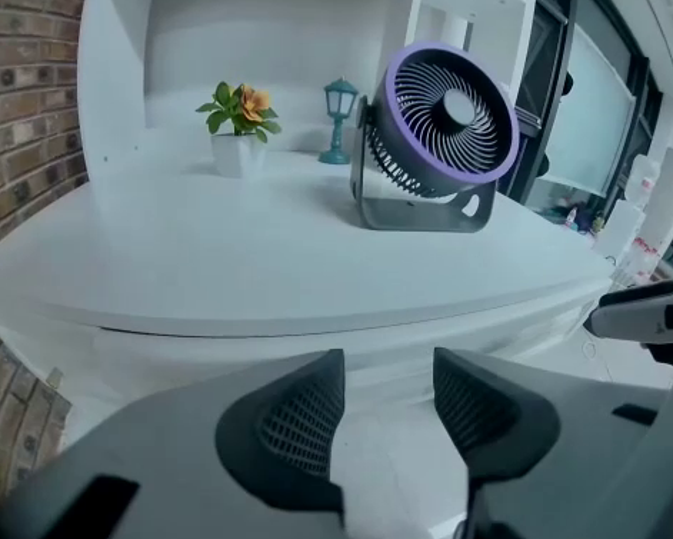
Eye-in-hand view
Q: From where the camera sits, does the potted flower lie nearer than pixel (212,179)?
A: yes
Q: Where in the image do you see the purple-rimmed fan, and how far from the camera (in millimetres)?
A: (445,137), 159 millimetres
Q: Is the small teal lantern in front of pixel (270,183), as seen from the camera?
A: no
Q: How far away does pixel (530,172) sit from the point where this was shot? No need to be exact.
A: Roughly 971 millimetres.
